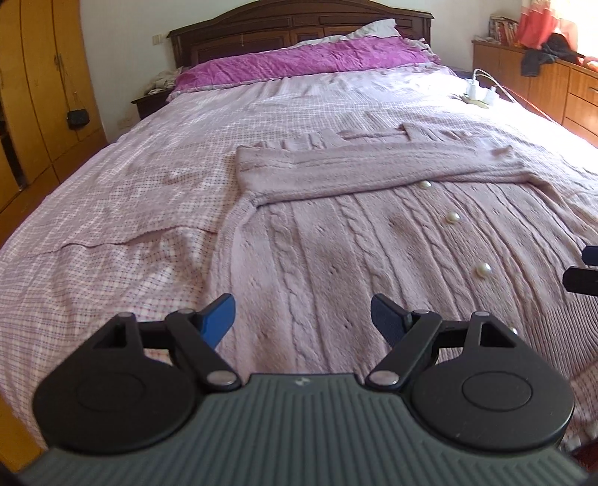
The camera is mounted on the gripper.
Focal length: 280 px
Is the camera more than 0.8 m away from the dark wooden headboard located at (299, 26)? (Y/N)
Y
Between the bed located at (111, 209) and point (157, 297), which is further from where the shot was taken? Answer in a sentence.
Between the bed located at (111, 209) and point (157, 297), the one that lies farther from the camera is the bed located at (111, 209).
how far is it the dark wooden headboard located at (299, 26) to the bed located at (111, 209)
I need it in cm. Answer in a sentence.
The distance of the dark wooden headboard located at (299, 26) from the bed located at (111, 209) is about 207.0 cm.
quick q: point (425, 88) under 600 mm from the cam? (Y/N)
N
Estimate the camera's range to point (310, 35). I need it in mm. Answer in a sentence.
Point (310, 35) lies at roughly 1749 mm from the camera.
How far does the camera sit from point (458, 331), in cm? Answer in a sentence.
The camera is separated from point (458, 331) by 8.1 cm.
